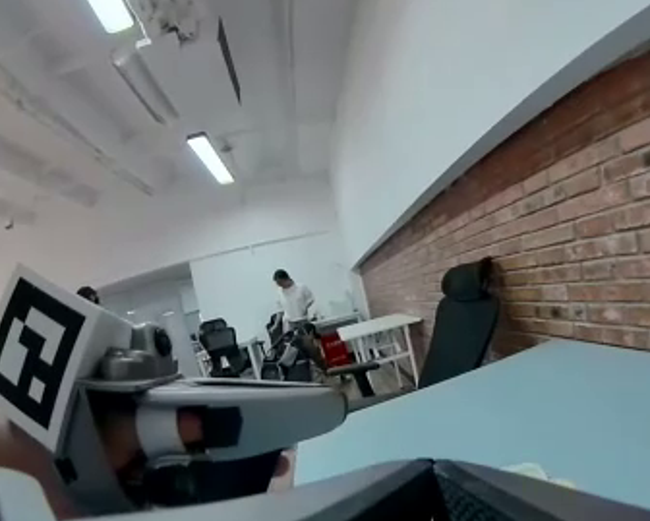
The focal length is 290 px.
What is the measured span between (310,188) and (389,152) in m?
3.18

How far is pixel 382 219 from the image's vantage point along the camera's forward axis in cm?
209.1

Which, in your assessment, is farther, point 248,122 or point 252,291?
point 252,291

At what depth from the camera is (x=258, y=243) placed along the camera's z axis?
184.41 inches

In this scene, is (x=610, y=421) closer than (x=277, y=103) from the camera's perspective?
Yes

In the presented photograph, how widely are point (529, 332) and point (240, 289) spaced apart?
4.26 m

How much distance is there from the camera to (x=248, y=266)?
182.99 inches

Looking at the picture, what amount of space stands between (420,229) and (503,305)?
2.836ft

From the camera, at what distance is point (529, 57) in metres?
0.52

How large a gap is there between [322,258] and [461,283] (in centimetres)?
359.4

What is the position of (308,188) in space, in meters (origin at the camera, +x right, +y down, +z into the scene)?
(-0.275, -1.106, 4.767)

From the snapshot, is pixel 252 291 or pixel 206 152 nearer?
pixel 206 152

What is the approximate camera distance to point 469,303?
3.302ft

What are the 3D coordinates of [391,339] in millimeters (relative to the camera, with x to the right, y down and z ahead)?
(466, 575, 2051)

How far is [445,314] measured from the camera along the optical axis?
3.879 feet

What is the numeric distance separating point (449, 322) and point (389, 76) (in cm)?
131.4

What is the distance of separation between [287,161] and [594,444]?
15.194ft

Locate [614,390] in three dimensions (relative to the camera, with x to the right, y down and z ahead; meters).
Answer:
(0.499, 0.220, 0.311)

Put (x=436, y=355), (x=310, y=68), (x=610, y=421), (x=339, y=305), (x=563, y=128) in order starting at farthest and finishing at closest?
(x=339, y=305)
(x=310, y=68)
(x=436, y=355)
(x=563, y=128)
(x=610, y=421)

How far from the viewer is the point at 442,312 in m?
1.23

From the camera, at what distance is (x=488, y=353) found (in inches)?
44.02

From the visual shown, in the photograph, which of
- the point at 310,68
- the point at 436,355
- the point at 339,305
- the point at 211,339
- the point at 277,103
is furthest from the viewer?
the point at 339,305

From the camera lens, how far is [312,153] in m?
4.27
